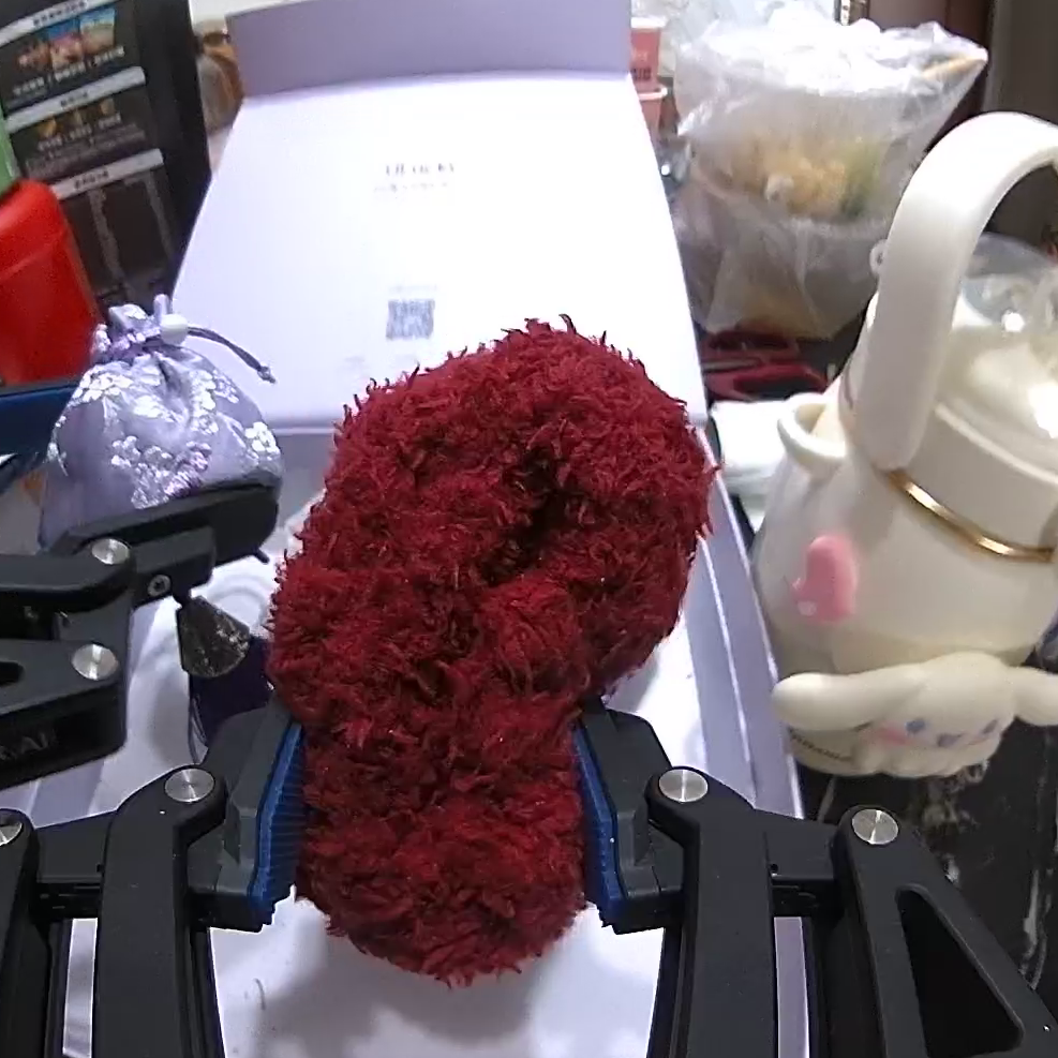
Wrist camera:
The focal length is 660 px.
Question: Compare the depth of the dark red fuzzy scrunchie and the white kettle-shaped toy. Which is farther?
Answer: The white kettle-shaped toy

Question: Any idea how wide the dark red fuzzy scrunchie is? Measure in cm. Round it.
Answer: Roughly 5 cm

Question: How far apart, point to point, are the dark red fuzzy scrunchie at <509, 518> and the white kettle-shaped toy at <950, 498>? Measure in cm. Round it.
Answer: Roughly 10 cm

